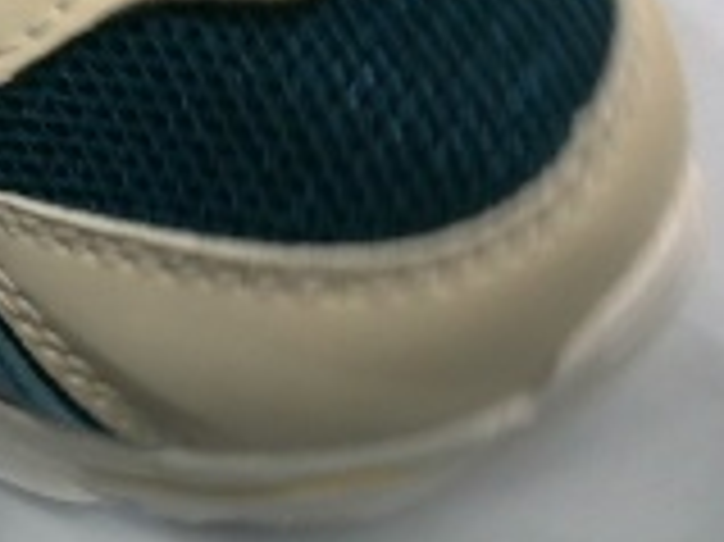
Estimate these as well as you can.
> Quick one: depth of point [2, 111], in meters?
0.101m or so.
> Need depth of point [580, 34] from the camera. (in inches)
Maybe 4.2in.
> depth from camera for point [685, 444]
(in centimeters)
The depth is 12.1cm.
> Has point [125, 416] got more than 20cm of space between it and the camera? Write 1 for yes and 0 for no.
0
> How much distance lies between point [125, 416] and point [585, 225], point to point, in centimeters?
~4.6cm
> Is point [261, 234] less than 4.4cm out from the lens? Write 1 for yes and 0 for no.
0
